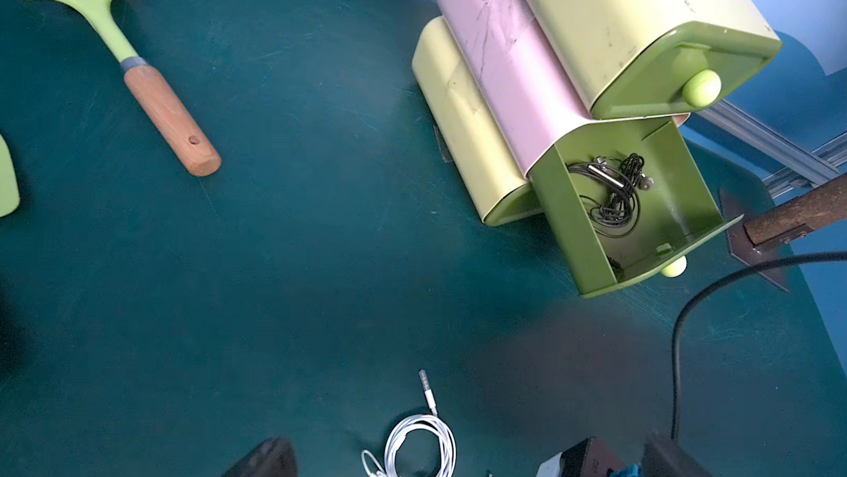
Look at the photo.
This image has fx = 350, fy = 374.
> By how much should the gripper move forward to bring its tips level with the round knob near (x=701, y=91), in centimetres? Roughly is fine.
roughly 20 cm
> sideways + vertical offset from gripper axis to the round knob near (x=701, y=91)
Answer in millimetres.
right 166 mm, up 59 mm
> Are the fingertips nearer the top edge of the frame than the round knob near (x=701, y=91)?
no
